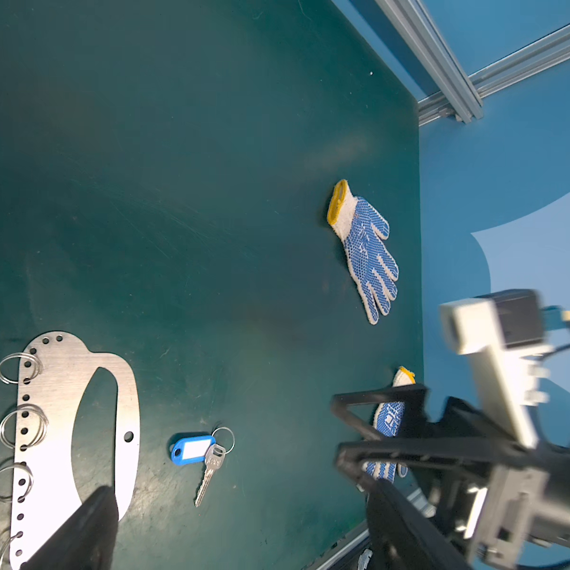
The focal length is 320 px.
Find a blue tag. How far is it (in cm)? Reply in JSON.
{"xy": [191, 448], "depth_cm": 28.7}
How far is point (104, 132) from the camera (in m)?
0.248
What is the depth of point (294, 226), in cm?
39.3
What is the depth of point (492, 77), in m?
0.577
